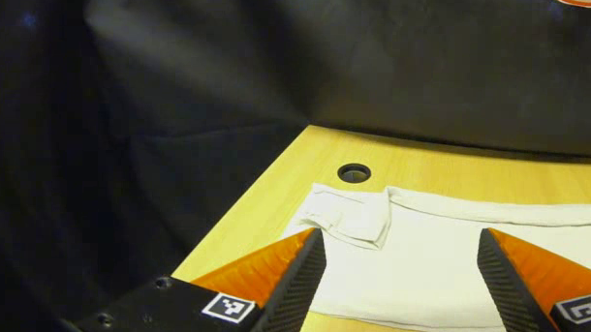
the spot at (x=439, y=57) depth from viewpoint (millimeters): 397
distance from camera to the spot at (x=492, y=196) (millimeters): 408
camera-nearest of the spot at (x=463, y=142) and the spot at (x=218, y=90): spot at (x=463, y=142)
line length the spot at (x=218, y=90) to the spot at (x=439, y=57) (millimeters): 402
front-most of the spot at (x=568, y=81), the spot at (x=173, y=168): spot at (x=568, y=81)
